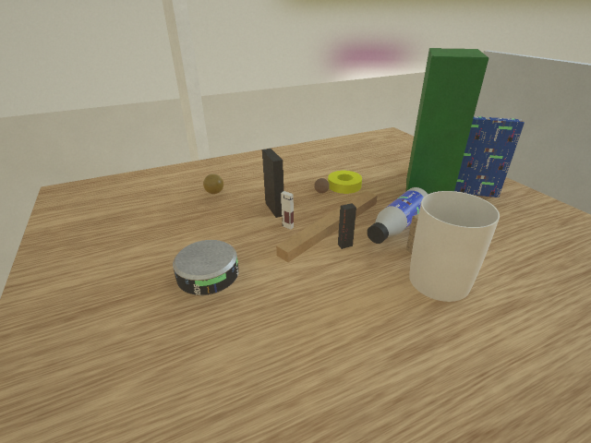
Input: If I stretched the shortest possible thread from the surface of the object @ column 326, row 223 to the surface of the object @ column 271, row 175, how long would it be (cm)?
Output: 7.1
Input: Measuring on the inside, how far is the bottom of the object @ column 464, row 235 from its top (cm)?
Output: 11.2
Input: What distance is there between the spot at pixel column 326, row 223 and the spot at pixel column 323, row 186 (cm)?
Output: 12.9
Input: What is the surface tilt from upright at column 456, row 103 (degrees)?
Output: 0
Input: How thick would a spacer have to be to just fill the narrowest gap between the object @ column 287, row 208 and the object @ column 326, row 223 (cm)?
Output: 3.3
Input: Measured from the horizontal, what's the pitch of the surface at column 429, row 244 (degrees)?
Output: 89
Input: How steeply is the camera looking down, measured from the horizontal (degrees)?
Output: 33
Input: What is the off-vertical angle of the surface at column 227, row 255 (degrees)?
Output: 89
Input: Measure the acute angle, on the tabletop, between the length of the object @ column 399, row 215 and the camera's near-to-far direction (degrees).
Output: 42
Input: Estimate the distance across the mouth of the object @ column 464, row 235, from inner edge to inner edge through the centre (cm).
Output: 8.3
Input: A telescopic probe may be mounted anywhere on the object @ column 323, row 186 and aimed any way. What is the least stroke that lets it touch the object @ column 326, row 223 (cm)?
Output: 6.6
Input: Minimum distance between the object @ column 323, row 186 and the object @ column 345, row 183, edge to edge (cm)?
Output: 0.7
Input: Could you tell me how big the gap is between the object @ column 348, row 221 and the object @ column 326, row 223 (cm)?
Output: 2.6
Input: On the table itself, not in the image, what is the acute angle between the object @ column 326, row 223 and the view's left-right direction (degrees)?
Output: 46
